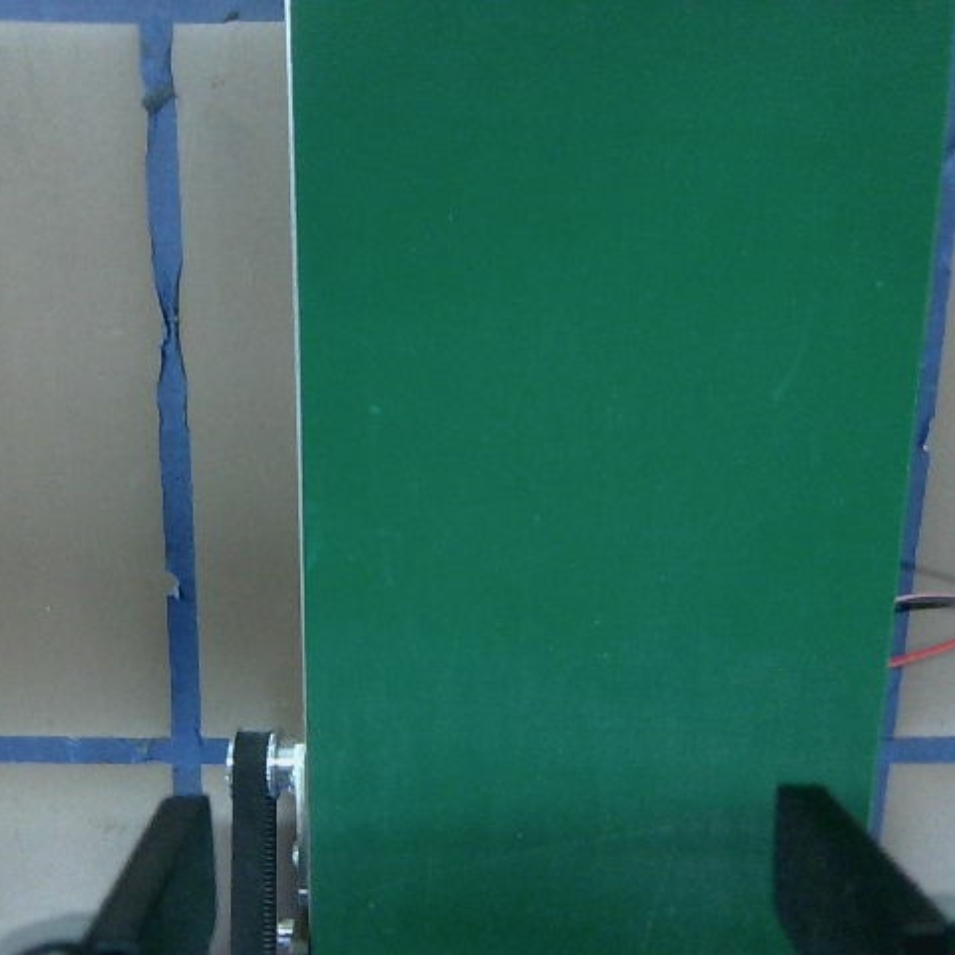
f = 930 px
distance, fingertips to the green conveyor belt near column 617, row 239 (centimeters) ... 13.0
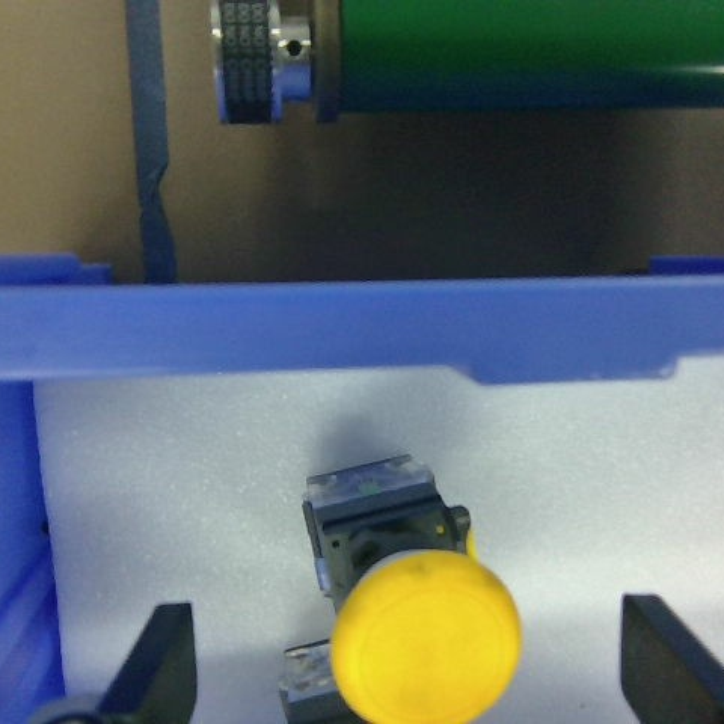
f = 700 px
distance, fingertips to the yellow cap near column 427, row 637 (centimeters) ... 2.0
